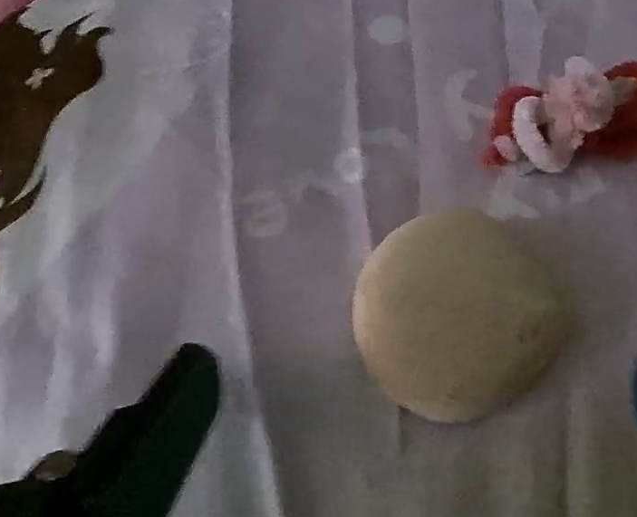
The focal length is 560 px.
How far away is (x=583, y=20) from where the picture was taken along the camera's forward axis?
17.5 cm

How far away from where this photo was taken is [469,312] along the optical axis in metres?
0.120

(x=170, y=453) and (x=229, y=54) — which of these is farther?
(x=229, y=54)

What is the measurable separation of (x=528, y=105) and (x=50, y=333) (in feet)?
0.460

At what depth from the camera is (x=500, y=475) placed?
11.9 centimetres

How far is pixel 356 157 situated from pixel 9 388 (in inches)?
4.60

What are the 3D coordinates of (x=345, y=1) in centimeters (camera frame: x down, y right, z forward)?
(-8.8, 0.7, 17.9)

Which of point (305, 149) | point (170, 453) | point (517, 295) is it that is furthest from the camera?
point (305, 149)

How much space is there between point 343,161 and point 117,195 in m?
0.066

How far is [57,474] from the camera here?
79 millimetres

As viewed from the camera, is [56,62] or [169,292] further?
[56,62]

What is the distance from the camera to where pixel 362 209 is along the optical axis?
14.7 cm

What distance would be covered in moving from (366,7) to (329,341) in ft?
0.377

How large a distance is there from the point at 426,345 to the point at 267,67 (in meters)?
0.100

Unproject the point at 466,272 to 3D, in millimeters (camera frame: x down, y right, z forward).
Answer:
(4, 33, 122)

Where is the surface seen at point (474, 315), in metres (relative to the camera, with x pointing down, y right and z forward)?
(0.013, 0.034, 0.119)

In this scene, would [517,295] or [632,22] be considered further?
[632,22]

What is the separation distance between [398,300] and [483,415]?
34 mm

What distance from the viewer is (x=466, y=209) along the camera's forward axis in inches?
5.24

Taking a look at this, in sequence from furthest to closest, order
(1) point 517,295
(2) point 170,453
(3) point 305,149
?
(3) point 305,149
(1) point 517,295
(2) point 170,453

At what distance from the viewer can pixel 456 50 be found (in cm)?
16.9

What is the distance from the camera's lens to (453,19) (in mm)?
175

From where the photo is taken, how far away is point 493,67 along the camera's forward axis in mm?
167
